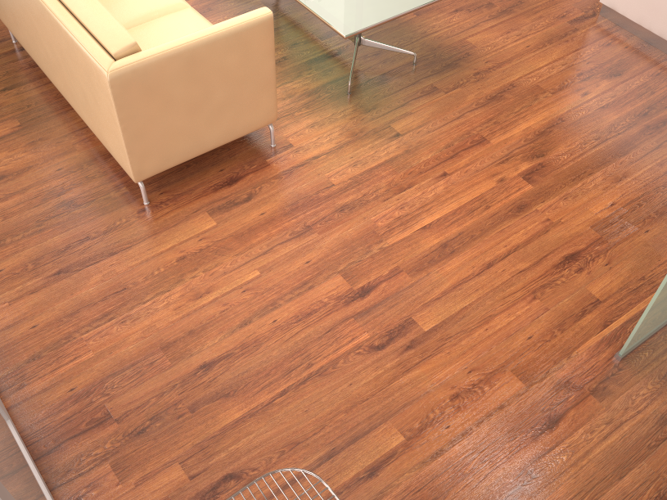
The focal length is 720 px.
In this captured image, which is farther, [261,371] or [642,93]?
[642,93]

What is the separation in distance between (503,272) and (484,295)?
0.62 feet

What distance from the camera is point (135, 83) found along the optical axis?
325 cm

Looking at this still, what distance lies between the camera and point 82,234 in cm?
360

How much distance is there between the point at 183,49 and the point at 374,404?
1783 millimetres

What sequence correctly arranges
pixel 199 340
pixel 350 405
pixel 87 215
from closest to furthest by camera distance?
pixel 350 405 < pixel 199 340 < pixel 87 215

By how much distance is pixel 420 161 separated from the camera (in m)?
4.01

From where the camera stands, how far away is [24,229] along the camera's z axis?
11.8 feet

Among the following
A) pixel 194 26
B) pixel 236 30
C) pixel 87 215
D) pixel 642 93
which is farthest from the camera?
pixel 642 93

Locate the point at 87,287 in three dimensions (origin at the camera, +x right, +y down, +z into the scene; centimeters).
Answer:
(-115, 18, 338)

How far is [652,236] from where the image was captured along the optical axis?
145 inches

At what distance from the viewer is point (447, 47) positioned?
4749 mm

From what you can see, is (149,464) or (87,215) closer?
(149,464)

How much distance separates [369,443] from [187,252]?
4.36 ft

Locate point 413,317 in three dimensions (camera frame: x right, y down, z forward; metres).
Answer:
(0.37, 0.31, 3.31)

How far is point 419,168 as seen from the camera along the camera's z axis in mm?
3979

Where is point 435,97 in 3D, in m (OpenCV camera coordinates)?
(0.62, -0.91, 4.40)

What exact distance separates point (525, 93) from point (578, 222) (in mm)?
1077

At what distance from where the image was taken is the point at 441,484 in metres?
2.77

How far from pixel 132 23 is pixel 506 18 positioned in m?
2.47

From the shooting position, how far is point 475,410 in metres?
2.99

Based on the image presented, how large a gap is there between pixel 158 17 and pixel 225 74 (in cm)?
92

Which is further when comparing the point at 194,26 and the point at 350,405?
the point at 194,26
